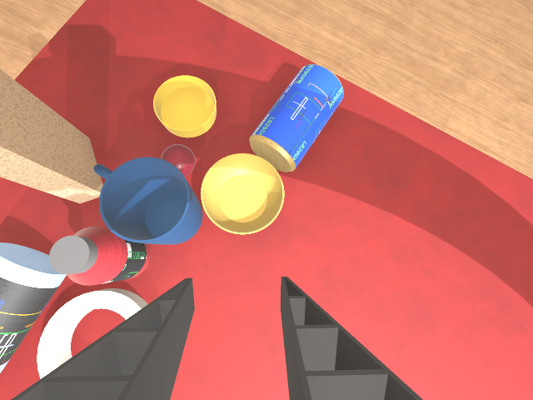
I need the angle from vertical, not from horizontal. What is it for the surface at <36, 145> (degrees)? ~0 degrees
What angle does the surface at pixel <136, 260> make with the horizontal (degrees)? ~90 degrees
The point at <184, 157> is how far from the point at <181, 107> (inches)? ~4 in
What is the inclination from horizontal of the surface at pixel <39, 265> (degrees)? ~90 degrees
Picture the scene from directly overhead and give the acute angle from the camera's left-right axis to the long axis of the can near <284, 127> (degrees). ~56 degrees
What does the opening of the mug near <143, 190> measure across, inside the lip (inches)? ~3 in
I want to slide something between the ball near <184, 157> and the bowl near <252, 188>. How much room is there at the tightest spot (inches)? ~1 in
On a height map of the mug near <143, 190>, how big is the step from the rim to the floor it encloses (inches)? ~4 in
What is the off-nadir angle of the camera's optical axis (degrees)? ~13 degrees
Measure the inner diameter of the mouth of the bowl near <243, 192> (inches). ~4 in
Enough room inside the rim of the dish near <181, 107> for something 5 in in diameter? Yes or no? No
